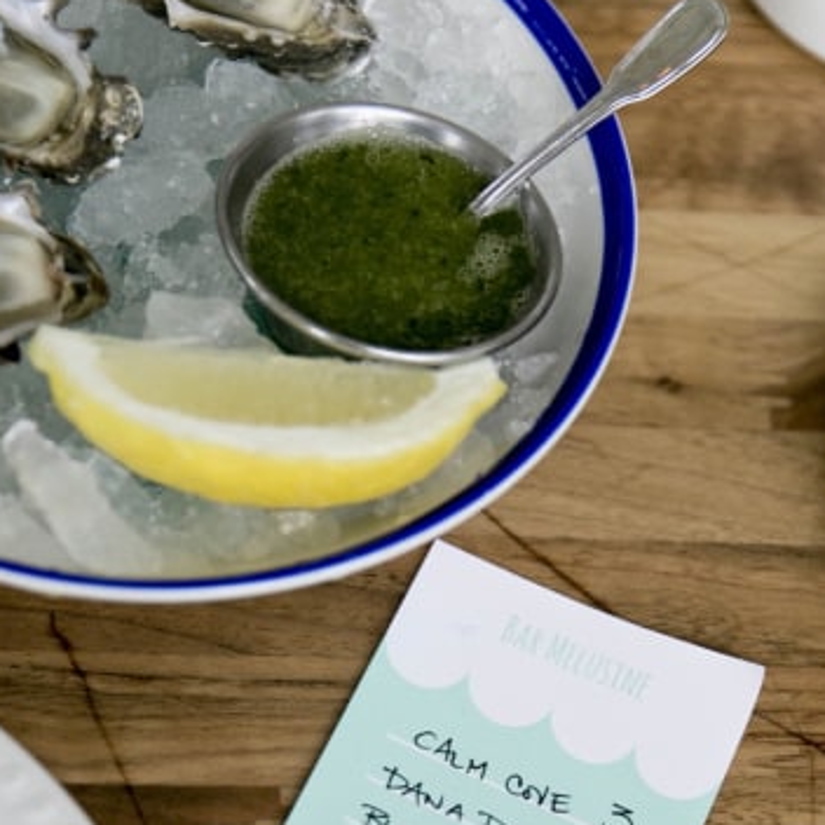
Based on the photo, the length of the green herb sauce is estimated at 55 millimeters.
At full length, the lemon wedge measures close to 70 millimeters.
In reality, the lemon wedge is 27 millimeters wide.
